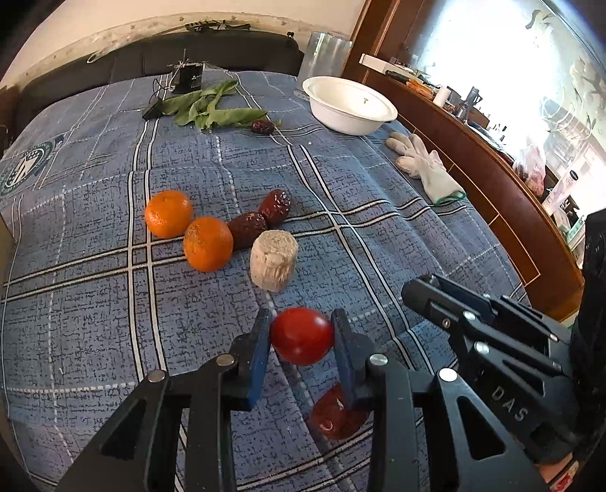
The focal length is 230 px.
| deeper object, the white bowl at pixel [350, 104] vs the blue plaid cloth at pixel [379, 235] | The white bowl. |
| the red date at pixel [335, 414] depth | 3.4 in. |
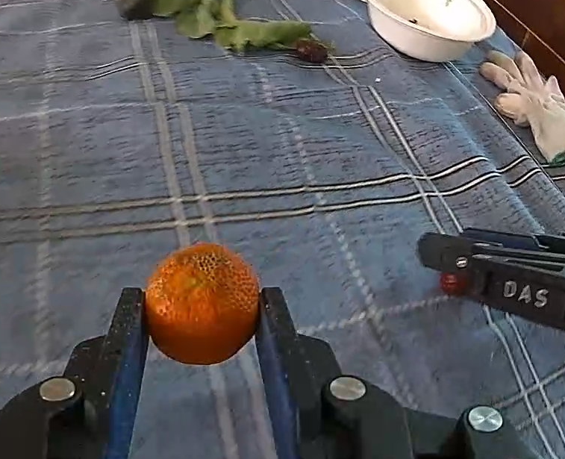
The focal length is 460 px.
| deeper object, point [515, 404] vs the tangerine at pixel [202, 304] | Point [515, 404]. |
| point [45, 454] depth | 2.3 in. |
